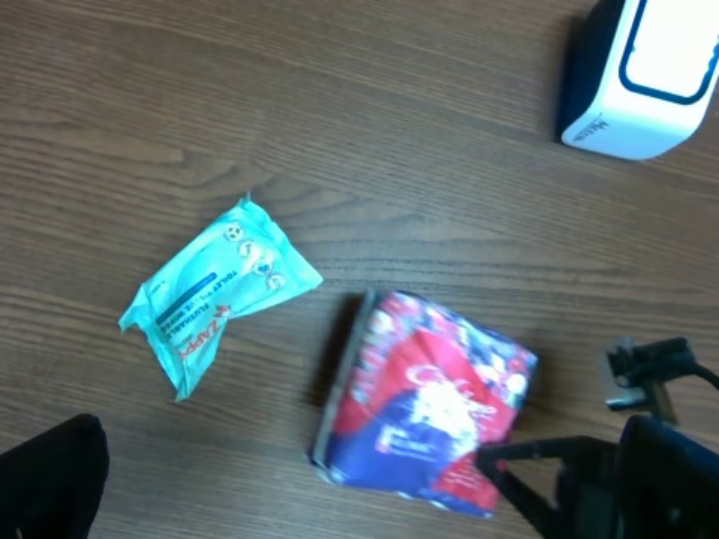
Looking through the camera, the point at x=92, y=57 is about 14 inches away.
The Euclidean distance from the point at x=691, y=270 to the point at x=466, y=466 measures 11 inches.
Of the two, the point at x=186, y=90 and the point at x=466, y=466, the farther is the point at x=186, y=90.
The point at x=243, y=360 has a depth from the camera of 14 inches.
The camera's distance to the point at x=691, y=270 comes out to 17 inches.
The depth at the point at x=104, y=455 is 3 inches.
